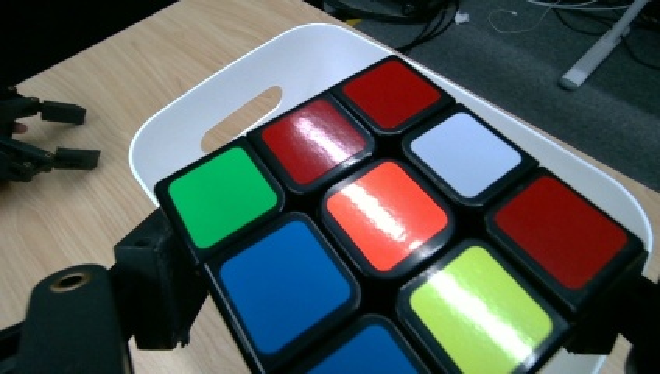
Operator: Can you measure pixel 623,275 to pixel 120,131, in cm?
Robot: 46.6 cm
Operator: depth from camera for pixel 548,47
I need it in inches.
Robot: 56.5 in
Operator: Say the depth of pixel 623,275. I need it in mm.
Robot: 63 mm
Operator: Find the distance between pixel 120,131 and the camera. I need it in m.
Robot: 0.405 m
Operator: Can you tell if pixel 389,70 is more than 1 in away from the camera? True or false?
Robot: true
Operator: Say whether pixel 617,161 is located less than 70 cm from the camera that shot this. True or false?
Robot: false
